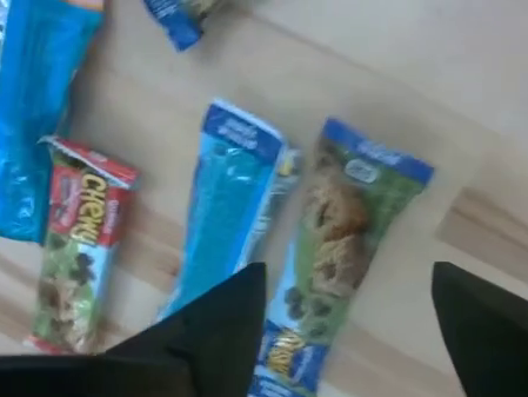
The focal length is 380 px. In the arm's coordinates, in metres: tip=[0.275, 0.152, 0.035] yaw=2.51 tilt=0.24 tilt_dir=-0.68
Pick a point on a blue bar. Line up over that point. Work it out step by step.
Blue bar: at (231, 191)
Spot straight below the gripper: (364, 233)
Error right in the image ≈ -0.052 m
Error up in the image ≈ 0.012 m
Image right, in the arm's axes = (cos(yaw), sin(yaw)) = (cos(2.51), sin(2.51)) = (-0.807, 0.590)
Image up, in the arm's axes = (-sin(yaw), cos(yaw)) = (-0.590, -0.807)
Move = error right × image right + error up × image up = -0.052 × (-0.807, 0.590) + 0.012 × (-0.590, -0.807) = (0.035, -0.040) m
Goal = tip + move = (0.275, 0.152) + (0.035, -0.040) = (0.310, 0.112) m
Distance to move = √(0.035² + (-0.040)²) = 0.053 m
Lined up to begin with (within 0.02 m)? 0.053 ≥ 0.02, so no
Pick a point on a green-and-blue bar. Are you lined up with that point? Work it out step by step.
Green-and-blue bar: at (336, 244)
Spot straight below the gripper: (364, 233)
Error right in the image ≈ -0.010 m
Error up in the image ≈ -0.005 m
Image right, in the arm's axes = (cos(yaw), sin(yaw)) = (cos(2.51), sin(2.51)) = (-0.807, 0.590)
Image up, in the arm's axes = (-sin(yaw), cos(yaw)) = (-0.590, -0.807)
Move = error right × image right + error up × image up = -0.010 × (-0.807, 0.590) + (-0.005) × (-0.590, -0.807) = (0.011, -0.002) m
Goal = tip + move = (0.275, 0.152) + (0.011, -0.002) = (0.286, 0.150) m
Distance to move = √(0.011² + (-0.002)²) = 0.011 m
Lined up (within 0.02 m)? 0.011 < 0.02, so yes
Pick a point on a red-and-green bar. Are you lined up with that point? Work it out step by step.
Red-and-green bar: at (78, 244)
Spot straight below the gripper: (364, 233)
Error right in the image ≈ -0.126 m
Error up in the image ≈ -0.017 m
Image right, in the arm's axes = (cos(yaw), sin(yaw)) = (cos(2.51), sin(2.51)) = (-0.807, 0.590)
Image up, in the arm's axes = (-sin(yaw), cos(yaw)) = (-0.590, -0.807)
Move = error right × image right + error up × image up = -0.126 × (-0.807, 0.590) + (-0.017) × (-0.590, -0.807) = (0.112, -0.061) m
Goal = tip + move = (0.275, 0.152) + (0.112, -0.061) = (0.387, 0.091) m
Distance to move = √(0.112² + (-0.061)²) = 0.128 m
Lined up (within 0.02 m)? 0.128 ≥ 0.02, so no
